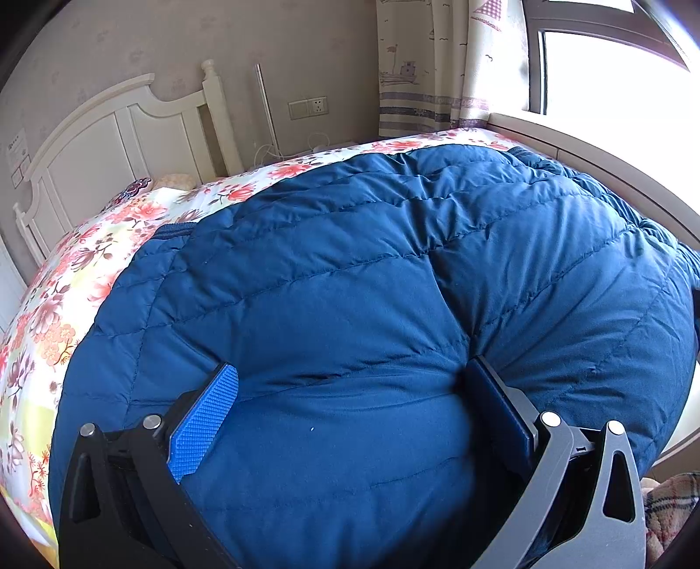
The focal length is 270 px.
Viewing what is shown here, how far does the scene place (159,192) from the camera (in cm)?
43.4

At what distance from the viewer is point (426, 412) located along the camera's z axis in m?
0.096

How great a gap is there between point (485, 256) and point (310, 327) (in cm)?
9.4

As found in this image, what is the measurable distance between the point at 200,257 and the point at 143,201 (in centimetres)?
42.4

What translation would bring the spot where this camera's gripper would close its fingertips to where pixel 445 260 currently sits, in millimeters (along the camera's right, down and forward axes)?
(48, -49, 2)

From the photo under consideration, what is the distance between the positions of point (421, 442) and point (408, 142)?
55.0 cm

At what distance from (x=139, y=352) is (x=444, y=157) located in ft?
0.879

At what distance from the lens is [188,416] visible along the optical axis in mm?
69

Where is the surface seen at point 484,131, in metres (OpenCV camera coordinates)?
(0.329, -0.389, 0.525)

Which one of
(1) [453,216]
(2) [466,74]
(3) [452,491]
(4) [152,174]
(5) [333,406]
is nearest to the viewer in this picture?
(3) [452,491]

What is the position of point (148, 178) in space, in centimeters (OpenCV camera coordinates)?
(-82.0, -44.6, 79.4)

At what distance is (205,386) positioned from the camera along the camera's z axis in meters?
0.085

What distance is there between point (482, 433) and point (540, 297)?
0.235ft

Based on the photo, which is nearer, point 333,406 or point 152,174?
point 333,406

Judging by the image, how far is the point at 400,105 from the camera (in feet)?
2.627

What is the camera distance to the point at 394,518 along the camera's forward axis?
0.216 ft

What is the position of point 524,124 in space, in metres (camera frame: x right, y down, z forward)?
(0.401, -0.381, 0.443)

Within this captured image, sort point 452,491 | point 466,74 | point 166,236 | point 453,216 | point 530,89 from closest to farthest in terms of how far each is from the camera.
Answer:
point 452,491
point 453,216
point 166,236
point 466,74
point 530,89

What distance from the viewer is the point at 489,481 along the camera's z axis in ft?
0.226

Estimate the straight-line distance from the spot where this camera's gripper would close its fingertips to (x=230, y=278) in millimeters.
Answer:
78

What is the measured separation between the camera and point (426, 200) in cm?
15.7

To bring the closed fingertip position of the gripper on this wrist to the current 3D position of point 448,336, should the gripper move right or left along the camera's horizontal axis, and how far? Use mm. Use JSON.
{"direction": "right", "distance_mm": 44}

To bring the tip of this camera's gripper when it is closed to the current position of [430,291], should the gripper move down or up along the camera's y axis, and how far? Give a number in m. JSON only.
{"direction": "up", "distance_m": 0.034}

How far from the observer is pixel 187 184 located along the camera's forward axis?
35.17 inches

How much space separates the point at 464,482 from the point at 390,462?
0.095ft

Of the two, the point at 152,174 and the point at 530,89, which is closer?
the point at 530,89
